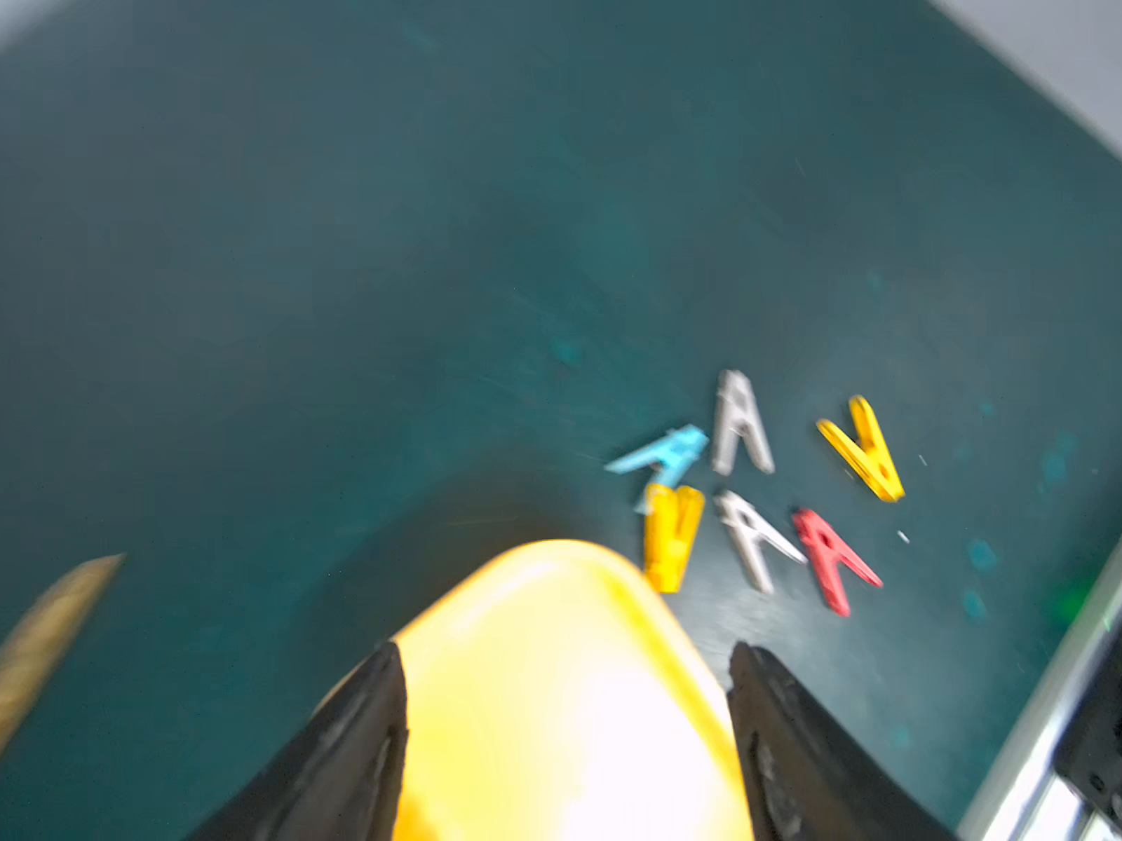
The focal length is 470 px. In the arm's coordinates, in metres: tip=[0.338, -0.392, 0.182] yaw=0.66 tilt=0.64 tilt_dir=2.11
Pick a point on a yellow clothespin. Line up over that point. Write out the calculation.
Yellow clothespin: at (677, 506)
Where the gripper would land: (550, 564)
Gap right in the picture ≈ 0.073 m
Gap up in the picture ≈ 0.028 m
Picture right, in the arm's axes = (cos(yaw), sin(yaw)) = (cos(0.66), sin(0.66)) = (0.790, 0.613)
Picture up, in the arm's axes = (-sin(yaw), cos(yaw)) = (-0.613, 0.790)
Move = gap right * picture right + gap up * picture up = 0.073 * (0.790, 0.613) + 0.028 * (-0.613, 0.790) = (0.041, 0.067) m
Goal = tip + move = (0.338, -0.392) + (0.041, 0.067) = (0.379, -0.325) m
Distance to move = sqrt(0.041^2 + 0.067^2) = 0.079 m
Lined up before the move (within 0.02 m)? 0.079 >= 0.02, so no
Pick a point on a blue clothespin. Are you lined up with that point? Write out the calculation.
Blue clothespin: at (672, 450)
Where the gripper would land: (550, 564)
Gap right in the picture ≈ 0.072 m
Gap up in the picture ≈ 0.058 m
Picture right, in the arm's axes = (cos(yaw), sin(yaw)) = (cos(0.66), sin(0.66)) = (0.790, 0.613)
Picture up, in the arm's axes = (-sin(yaw), cos(yaw)) = (-0.613, 0.790)
Move = gap right * picture right + gap up * picture up = 0.072 * (0.790, 0.613) + 0.058 * (-0.613, 0.790) = (0.021, 0.090) m
Goal = tip + move = (0.338, -0.392) + (0.021, 0.090) = (0.359, -0.302) m
Distance to move = sqrt(0.021^2 + 0.090^2) = 0.092 m
Lined up (within 0.02 m)? 0.092 >= 0.02, so no
